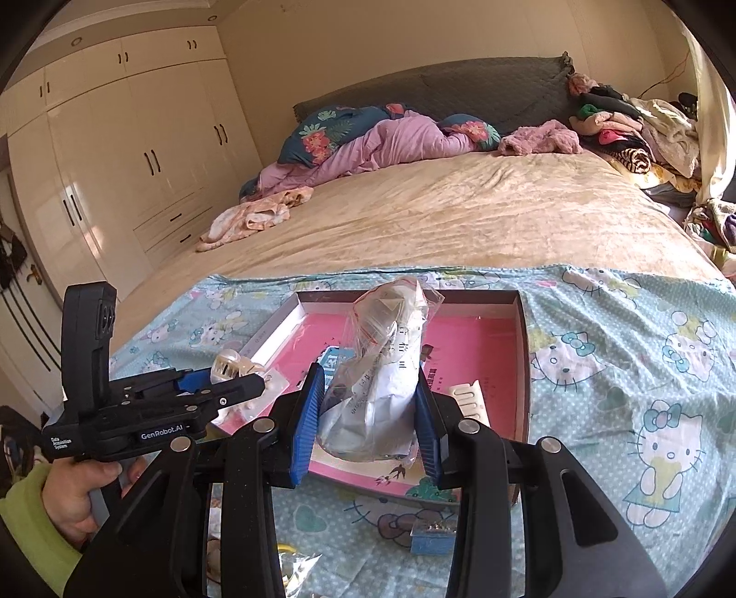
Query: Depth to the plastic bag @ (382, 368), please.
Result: 9.8 centimetres
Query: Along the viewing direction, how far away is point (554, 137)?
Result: 88.6 centimetres
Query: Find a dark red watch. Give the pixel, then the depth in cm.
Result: This photo doesn't show any dark red watch.
